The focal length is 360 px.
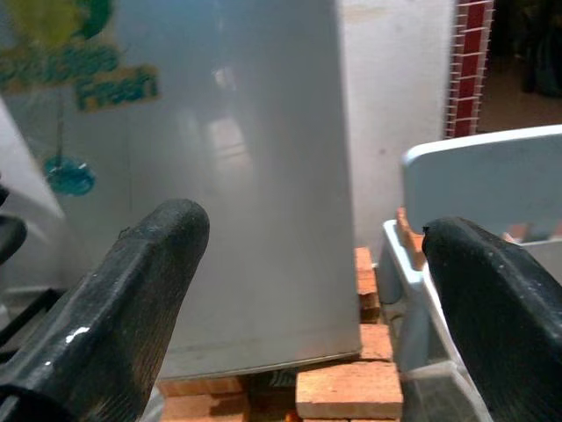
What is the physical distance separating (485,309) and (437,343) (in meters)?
0.86

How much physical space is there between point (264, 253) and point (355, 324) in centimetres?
24.1

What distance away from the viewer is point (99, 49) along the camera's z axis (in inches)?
15.87

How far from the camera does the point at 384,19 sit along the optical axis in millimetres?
731

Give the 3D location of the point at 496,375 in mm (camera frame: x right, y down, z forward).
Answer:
(44, 34, 71)

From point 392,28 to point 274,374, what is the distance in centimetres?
84.6

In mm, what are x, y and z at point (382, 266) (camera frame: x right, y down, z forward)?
(293, 171, 1016)

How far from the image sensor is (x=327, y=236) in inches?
21.59

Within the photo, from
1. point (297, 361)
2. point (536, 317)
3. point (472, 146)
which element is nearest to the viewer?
point (536, 317)

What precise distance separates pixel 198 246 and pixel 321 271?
50.4 centimetres

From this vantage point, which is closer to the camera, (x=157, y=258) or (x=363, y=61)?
(x=157, y=258)

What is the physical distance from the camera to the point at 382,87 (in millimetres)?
803

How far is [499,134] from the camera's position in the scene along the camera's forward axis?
526mm

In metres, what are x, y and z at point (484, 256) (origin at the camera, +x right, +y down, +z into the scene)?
(0.043, 0.010, 0.075)

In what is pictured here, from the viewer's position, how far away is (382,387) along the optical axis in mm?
661

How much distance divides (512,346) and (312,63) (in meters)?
0.41

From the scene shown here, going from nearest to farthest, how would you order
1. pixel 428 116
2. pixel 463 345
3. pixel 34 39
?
pixel 463 345 < pixel 34 39 < pixel 428 116

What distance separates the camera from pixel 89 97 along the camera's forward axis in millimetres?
429

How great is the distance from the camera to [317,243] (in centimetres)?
55.4

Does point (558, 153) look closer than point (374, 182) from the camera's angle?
Yes

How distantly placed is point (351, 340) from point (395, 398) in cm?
12.4

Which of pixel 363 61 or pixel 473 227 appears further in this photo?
pixel 363 61

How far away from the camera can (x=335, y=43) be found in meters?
0.41
